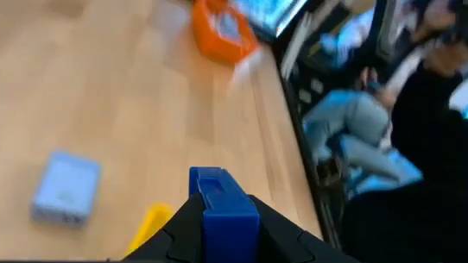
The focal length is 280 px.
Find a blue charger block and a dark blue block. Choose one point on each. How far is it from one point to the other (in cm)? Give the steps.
Blue charger block: pixel (66, 194), depth ≈ 23.3 cm
Dark blue block: pixel (230, 215), depth ≈ 7.6 cm
Difference in the image plane ≈ 11.9 cm
Depth difference = 23.3 − 7.6 = 15.7 cm
Distance = √(difference in the image plane² + depth difference²) = √(11.9² + 15.7²) = 19.7 cm
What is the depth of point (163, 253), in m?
0.062
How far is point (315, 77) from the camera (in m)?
0.803
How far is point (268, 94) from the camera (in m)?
0.587
